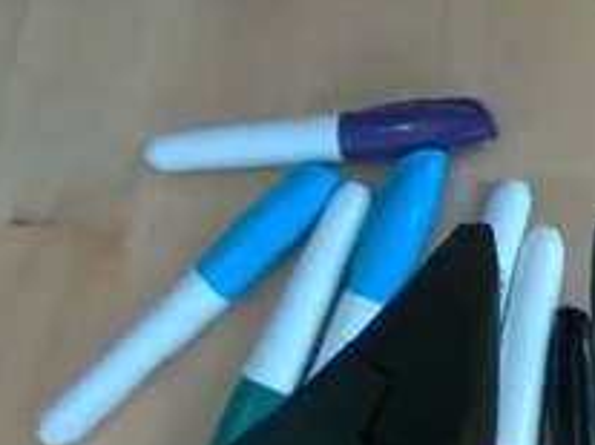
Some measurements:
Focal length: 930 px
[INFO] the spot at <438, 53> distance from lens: 237 mm.
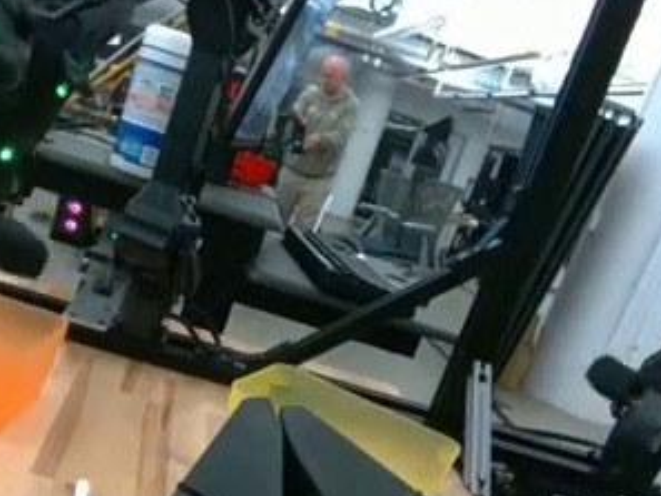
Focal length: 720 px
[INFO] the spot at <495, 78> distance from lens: 4762 mm.
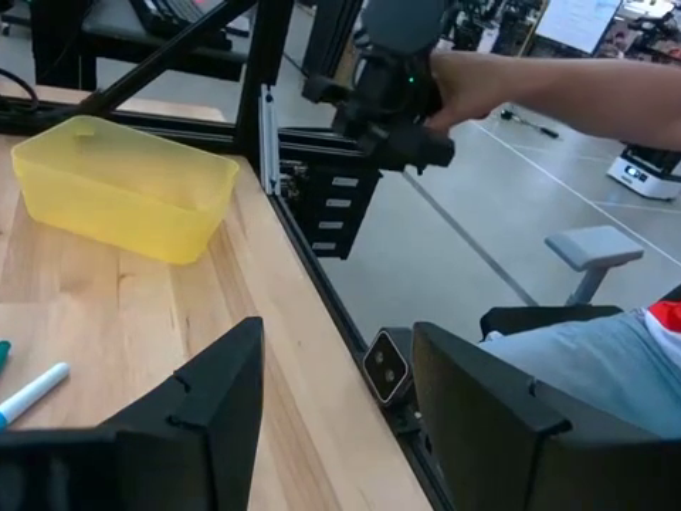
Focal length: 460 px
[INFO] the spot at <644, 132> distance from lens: 483 mm.
